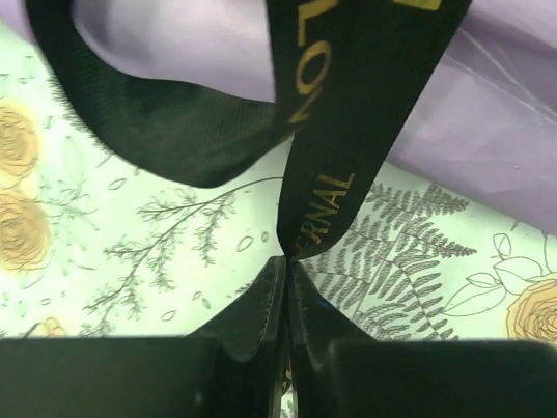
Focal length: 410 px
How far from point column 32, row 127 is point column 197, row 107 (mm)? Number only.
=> 106
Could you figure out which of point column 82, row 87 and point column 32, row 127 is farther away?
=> point column 32, row 127
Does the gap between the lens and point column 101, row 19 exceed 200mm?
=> No
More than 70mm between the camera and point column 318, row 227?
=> Yes
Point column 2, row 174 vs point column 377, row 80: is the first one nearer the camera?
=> No
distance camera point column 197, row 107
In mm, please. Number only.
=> 105
